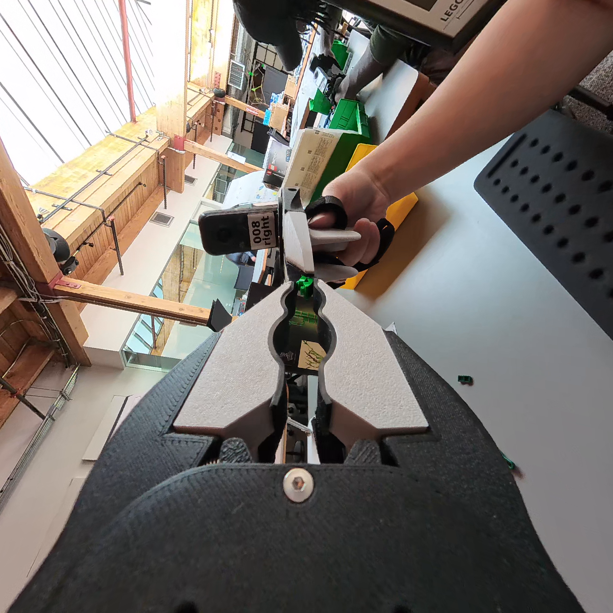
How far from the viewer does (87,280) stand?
4.449 metres

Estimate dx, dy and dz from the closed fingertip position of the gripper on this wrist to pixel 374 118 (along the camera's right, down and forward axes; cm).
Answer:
(20.5, -54.6, 61.4)

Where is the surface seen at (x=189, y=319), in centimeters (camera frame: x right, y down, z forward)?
(-151.9, 17.2, 333.8)

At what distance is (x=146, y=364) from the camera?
446.8cm

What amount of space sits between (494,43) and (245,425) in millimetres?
341

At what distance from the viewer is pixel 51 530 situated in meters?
3.028

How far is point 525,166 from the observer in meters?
0.294

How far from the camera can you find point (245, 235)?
27.8cm

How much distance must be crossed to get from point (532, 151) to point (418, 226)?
203 millimetres

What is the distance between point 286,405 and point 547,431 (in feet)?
0.942

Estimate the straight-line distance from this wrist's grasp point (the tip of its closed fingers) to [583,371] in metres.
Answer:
0.262

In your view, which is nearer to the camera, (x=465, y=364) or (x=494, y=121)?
(x=494, y=121)

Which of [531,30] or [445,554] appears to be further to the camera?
[531,30]

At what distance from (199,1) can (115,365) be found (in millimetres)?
7014

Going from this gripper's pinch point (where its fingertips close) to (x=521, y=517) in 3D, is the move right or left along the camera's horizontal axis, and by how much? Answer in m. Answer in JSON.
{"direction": "right", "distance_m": 0.042}

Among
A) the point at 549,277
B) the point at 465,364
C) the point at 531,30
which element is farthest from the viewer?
the point at 465,364

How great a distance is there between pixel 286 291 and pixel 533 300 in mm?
293

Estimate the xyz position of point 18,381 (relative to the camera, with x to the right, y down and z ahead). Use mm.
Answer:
(-3659, 951, 3266)

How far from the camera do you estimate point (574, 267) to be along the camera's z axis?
228 millimetres

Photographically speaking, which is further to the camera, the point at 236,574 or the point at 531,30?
the point at 531,30

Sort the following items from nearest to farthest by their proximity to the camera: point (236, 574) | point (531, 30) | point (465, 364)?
point (236, 574) < point (531, 30) < point (465, 364)

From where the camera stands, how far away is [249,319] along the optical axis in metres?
0.102

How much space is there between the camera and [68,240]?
3.372m

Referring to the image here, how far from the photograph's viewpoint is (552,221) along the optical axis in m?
0.253

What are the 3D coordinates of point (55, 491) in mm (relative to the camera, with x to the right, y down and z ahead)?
(-3148, 2315, 3224)

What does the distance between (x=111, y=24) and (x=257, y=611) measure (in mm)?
8127

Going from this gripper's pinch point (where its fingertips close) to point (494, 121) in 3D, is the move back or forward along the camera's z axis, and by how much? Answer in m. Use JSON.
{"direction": "forward", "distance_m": 0.081}
